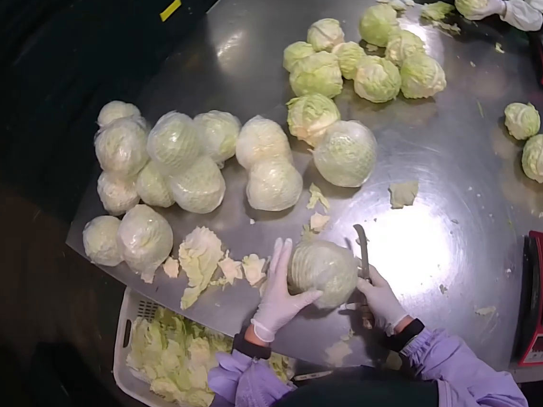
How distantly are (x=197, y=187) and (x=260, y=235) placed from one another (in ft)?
0.57

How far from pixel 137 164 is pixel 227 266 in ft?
0.97

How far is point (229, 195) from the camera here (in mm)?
707

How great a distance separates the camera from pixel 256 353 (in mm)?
419

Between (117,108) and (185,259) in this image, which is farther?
(117,108)

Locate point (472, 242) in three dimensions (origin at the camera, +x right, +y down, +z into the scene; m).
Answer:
(0.446, 0.099, 0.544)

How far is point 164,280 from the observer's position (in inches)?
25.41

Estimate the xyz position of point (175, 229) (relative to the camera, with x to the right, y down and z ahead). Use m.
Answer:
(-0.239, 0.068, 0.701)

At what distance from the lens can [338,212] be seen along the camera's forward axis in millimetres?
634

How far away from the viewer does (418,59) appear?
0.62m

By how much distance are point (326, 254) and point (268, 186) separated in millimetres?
186

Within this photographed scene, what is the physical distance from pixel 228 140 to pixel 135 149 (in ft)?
0.71

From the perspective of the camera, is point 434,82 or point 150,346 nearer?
point 434,82

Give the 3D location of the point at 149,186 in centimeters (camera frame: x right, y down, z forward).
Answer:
(-28.1, -3.3, 62.9)

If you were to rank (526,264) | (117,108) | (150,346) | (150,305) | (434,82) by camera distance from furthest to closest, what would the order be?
(150,305)
(150,346)
(117,108)
(434,82)
(526,264)

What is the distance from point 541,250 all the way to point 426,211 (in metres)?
0.30

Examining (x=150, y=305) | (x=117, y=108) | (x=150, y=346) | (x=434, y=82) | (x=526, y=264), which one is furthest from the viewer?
(x=150, y=305)

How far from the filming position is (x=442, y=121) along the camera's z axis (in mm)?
667

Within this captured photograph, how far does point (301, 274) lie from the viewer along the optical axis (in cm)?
48.7

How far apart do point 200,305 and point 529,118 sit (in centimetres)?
95.2

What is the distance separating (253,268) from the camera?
2.023ft

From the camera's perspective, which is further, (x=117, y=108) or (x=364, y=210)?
(x=117, y=108)

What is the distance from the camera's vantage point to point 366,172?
571 millimetres
